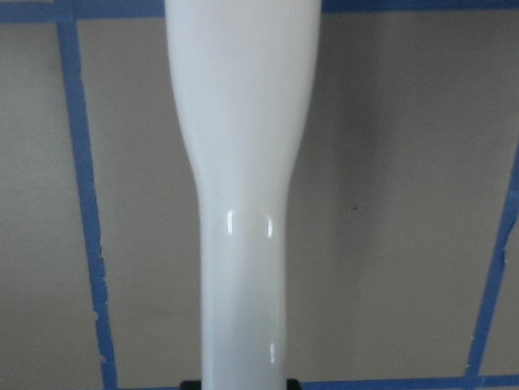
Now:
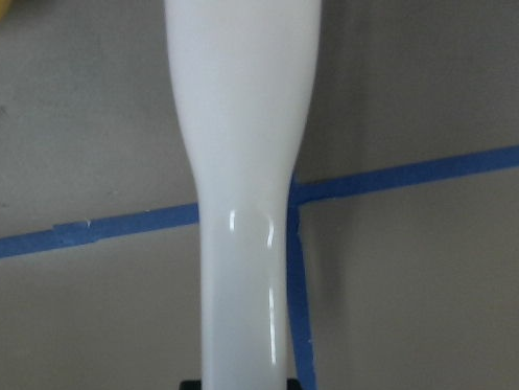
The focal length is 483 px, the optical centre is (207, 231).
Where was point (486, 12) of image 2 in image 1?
hidden
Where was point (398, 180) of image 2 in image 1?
out of view
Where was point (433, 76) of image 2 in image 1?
hidden
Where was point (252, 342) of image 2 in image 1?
moved
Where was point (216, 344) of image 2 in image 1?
moved
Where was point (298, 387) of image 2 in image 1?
on the gripper
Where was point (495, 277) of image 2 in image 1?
out of view
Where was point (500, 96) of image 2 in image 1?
hidden
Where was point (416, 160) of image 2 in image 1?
hidden
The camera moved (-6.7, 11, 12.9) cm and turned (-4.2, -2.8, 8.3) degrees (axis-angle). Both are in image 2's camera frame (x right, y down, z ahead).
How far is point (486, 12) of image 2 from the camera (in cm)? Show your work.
Match in image 1: hidden, so can't triangulate
Depth ≈ 18.0 cm
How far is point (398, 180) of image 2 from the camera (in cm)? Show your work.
Match in image 1: out of view, so can't triangulate
Depth ≈ 20.9 cm
